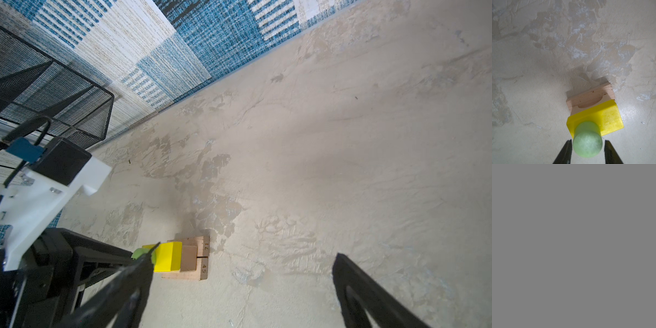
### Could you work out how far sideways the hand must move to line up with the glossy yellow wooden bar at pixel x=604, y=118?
Maybe 2 centimeters right.

